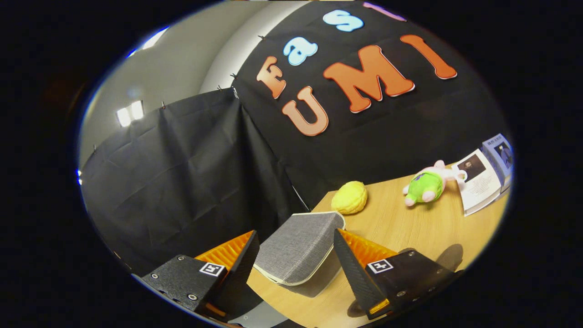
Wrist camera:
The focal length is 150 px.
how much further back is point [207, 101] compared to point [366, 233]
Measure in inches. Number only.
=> 22.8
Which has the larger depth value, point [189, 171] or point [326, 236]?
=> point [189, 171]
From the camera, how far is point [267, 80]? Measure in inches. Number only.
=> 33.9
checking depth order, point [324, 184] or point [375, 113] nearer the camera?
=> point [375, 113]
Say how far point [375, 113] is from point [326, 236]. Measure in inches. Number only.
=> 24.2
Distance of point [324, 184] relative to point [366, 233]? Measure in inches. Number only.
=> 24.2
